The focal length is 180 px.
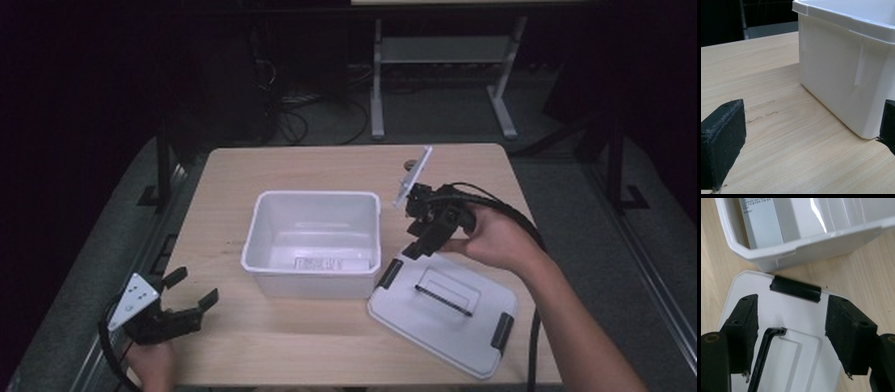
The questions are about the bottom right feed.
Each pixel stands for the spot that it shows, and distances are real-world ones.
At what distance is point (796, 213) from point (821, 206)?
41 mm

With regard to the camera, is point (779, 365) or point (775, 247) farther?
point (779, 365)

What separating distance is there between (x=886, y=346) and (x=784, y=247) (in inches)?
3.68

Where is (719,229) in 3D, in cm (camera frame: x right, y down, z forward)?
(-12.4, -10.4, 26.1)

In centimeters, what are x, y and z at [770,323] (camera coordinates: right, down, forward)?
(-4.1, 4.3, 26.2)

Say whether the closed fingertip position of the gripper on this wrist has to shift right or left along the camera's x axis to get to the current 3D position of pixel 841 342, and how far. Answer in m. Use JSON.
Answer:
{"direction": "right", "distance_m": 0.026}

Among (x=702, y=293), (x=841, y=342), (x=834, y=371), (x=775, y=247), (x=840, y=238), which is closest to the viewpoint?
(x=841, y=342)

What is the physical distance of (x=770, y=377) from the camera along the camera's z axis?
0.855 ft

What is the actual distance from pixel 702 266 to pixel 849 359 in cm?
25.5

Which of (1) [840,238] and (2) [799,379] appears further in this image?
(2) [799,379]

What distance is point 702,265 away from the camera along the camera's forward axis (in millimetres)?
255

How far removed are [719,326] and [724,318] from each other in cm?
1.3

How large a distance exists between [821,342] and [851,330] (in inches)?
8.02

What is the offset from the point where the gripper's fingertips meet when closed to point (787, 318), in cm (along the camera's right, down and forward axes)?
(-1.1, 2.8, 15.2)

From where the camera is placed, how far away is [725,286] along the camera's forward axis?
0.259 meters

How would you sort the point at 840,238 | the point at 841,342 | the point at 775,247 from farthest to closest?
1. the point at 840,238
2. the point at 775,247
3. the point at 841,342

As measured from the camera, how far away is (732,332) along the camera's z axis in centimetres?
6.9

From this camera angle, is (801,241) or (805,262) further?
(805,262)

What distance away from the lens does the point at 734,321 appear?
7.2 centimetres

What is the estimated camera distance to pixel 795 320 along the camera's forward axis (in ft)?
0.875

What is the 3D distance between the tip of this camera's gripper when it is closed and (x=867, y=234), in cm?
10.6

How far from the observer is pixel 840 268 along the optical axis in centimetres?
28.2

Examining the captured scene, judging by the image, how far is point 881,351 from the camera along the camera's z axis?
0.069 m

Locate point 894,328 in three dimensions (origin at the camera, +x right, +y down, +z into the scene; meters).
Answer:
(0.146, 0.051, 0.289)

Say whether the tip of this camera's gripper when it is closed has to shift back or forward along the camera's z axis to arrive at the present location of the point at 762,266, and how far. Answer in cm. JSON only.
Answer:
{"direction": "forward", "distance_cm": 8.9}

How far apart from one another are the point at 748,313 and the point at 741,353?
18 millimetres

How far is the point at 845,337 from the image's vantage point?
3.21 inches
